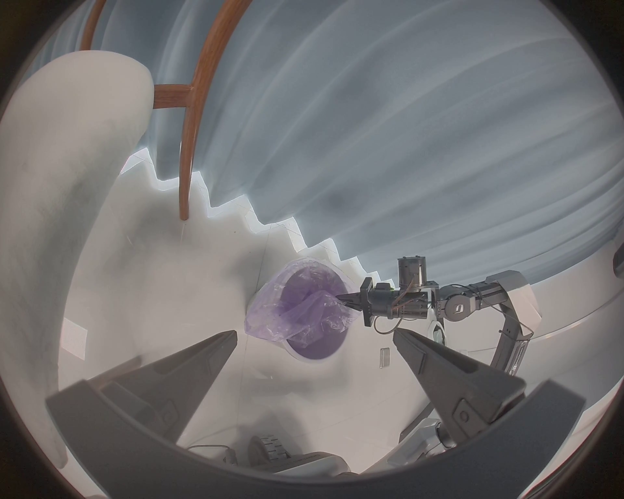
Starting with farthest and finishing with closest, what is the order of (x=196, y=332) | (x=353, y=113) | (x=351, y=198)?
1. (x=351, y=198)
2. (x=196, y=332)
3. (x=353, y=113)

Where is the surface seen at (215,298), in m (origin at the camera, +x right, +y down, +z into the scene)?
(-0.278, 0.139, 0.436)

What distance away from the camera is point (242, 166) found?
0.40 meters

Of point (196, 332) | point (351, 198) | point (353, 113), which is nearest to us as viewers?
point (353, 113)

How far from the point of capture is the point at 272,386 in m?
0.43

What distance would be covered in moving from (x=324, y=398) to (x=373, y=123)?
2.796 ft

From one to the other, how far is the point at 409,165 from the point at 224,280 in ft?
2.00

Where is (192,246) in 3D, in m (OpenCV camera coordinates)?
(-0.354, -0.012, 0.436)

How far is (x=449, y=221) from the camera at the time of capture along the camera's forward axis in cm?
46.2

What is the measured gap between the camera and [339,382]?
58.7 cm

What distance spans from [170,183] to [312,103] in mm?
499

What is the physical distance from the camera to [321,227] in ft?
2.01

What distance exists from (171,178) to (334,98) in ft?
1.66

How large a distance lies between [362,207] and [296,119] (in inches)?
11.91

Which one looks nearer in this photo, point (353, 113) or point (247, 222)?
point (353, 113)

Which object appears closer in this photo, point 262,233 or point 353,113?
point 353,113

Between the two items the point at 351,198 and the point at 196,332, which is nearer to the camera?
the point at 196,332

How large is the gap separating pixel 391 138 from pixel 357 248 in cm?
46.9

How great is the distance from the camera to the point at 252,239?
0.58 meters

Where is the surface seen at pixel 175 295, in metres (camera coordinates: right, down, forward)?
(-0.364, 0.121, 0.364)

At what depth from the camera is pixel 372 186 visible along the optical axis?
0.45m

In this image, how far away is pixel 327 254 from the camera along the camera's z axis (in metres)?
0.82

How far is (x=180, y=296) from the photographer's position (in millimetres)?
373
